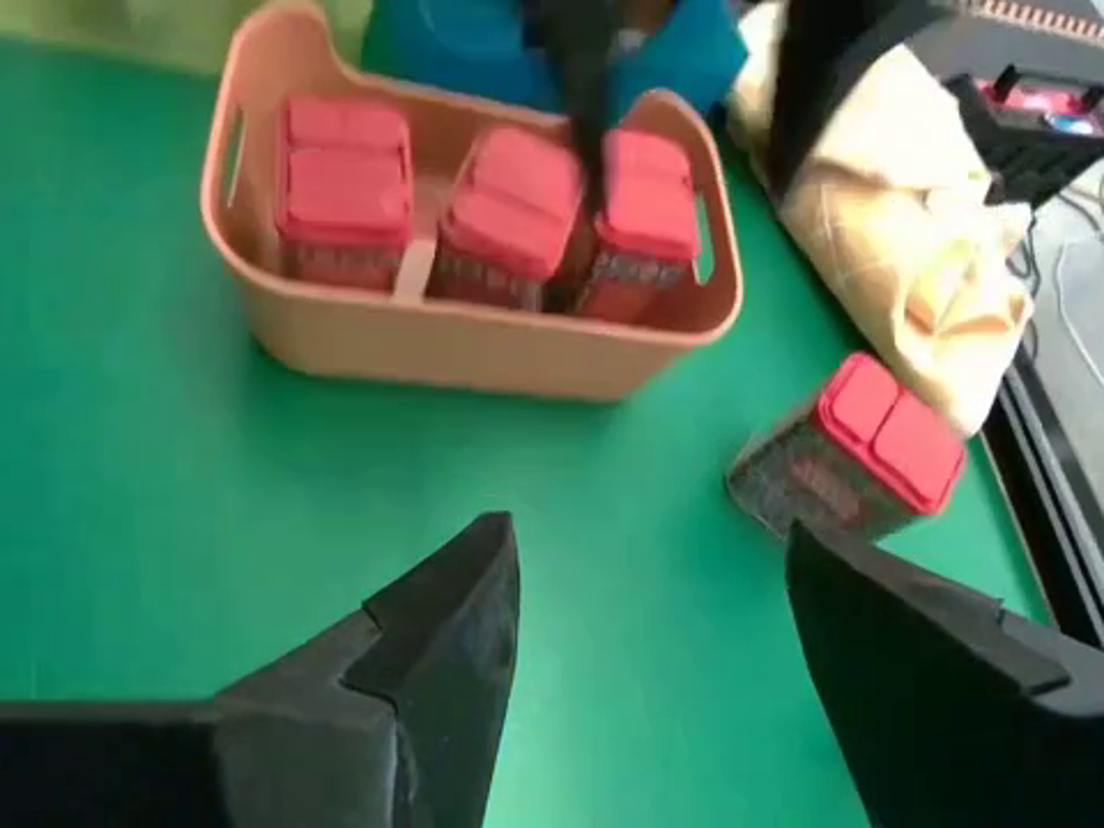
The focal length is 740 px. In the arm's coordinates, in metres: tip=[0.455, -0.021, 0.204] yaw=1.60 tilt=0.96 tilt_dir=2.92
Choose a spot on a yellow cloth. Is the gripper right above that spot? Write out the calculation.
Yellow cloth: pixel (895, 228)
Going straight down, the gripper lands at: (446, 742)
Error right in the picture: about 0.215 m
Error up in the picture: about 0.271 m
Picture right, in the arm's axes = (cos(yaw), sin(yaw)) = (cos(1.60), sin(1.60)) = (-0.029, 1.000)
Picture up, in the arm's axes = (-sin(yaw), cos(yaw)) = (-1.000, -0.029)
Move = error right * picture right + error up * picture up = 0.215 * (-0.029, 1.000) + 0.271 * (-1.000, -0.029) = (-0.277, 0.207) m
Goal = tip + move = (0.455, -0.021) + (-0.277, 0.207) = (0.178, 0.186) m
Length of the move = sqrt((-0.277)^2 + 0.207^2) = 0.346 m
Lined up (within 0.02 m)? 0.346 >= 0.02, so no
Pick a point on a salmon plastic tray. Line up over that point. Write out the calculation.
Salmon plastic tray: pixel (343, 332)
Going straight down, the gripper lands at: (446, 742)
Error right in the picture: about -0.061 m
Error up in the picture: about 0.130 m
Picture right, in the arm's axes = (cos(yaw), sin(yaw)) = (cos(1.60), sin(1.60)) = (-0.029, 1.000)
Picture up, in the arm's axes = (-sin(yaw), cos(yaw)) = (-1.000, -0.029)
Move = error right * picture right + error up * picture up = -0.061 * (-0.029, 1.000) + 0.130 * (-1.000, -0.029) = (-0.128, -0.065) m
Goal = tip + move = (0.455, -0.021) + (-0.128, -0.065) = (0.327, -0.086) m
Length of the move = sqrt((-0.128)^2 + (-0.065)^2) = 0.144 m
Lined up before the move (within 0.02 m)? 0.144 >= 0.02, so no
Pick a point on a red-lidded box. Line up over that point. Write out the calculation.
Red-lidded box: pixel (854, 468)
Going straight down, the gripper lands at: (446, 742)
Error right in the picture: about 0.143 m
Error up in the picture: about 0.100 m
Picture right, in the arm's axes = (cos(yaw), sin(yaw)) = (cos(1.60), sin(1.60)) = (-0.029, 1.000)
Picture up, in the arm's axes = (-sin(yaw), cos(yaw)) = (-1.000, -0.029)
Move = error right * picture right + error up * picture up = 0.143 * (-0.029, 1.000) + 0.100 * (-1.000, -0.029) = (-0.104, 0.140) m
Goal = tip + move = (0.455, -0.021) + (-0.104, 0.140) = (0.351, 0.119) m
Length of the move = sqrt((-0.104)^2 + 0.140^2) = 0.174 m
Lined up before the move (within 0.02 m)? 0.174 >= 0.02, so no
